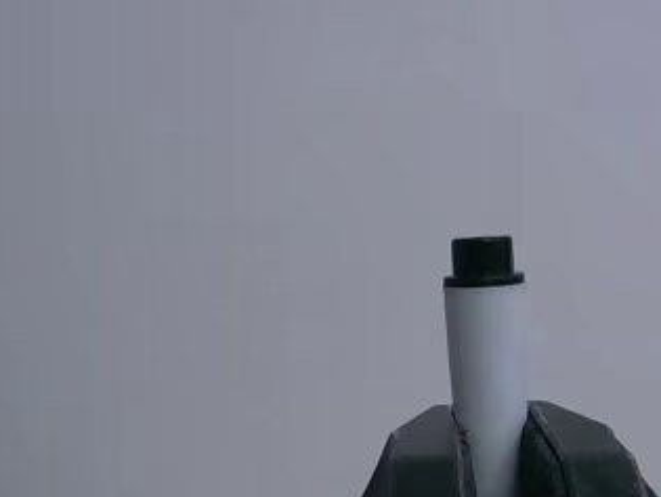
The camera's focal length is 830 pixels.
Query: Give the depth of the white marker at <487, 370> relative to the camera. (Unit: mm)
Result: 88mm, roughly.
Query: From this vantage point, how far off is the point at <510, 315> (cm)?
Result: Roughly 8.9cm from the viewpoint.
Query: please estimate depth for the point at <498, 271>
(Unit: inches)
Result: It's roughly 3.6in from the lens.
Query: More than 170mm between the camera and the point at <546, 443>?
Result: No.
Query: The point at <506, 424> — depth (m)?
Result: The point at <506, 424> sits about 0.088m away.
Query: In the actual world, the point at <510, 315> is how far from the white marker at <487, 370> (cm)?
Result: The distance is about 0.7cm.
